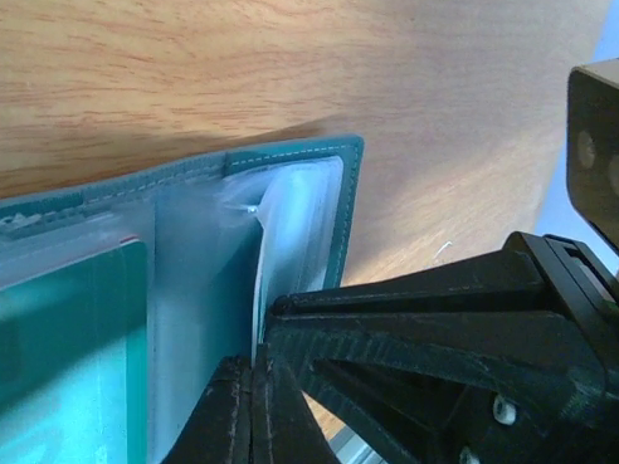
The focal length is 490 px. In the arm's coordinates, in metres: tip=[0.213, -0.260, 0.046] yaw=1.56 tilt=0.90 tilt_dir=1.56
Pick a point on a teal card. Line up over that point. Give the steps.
Teal card: at (3, 401)
Going straight down, the gripper lands at: (154, 323)
Offset right in the picture ≈ -0.035 m
Offset up in the picture ≈ 0.006 m (measured parallel to the ground, though from here the point appears below the landing spot)
Picture right, in the arm's axes = (cos(yaw), sin(yaw)) = (cos(1.56), sin(1.56)) = (0.011, 1.000)
Picture up, in the arm's axes = (-sin(yaw), cos(yaw)) = (-1.000, 0.011)
Move = offset right · picture right + offset up · picture up = -0.035 · (0.011, 1.000) + 0.006 · (-1.000, 0.011) = (-0.006, -0.035) m
New position = tip + move = (0.213, -0.260) + (-0.006, -0.035) = (0.207, -0.295) m
Length of the move = √((-0.006)² + (-0.035)²) = 0.036 m
Lined up before moving (within 0.02 m)? 0.036 ≥ 0.02, so no
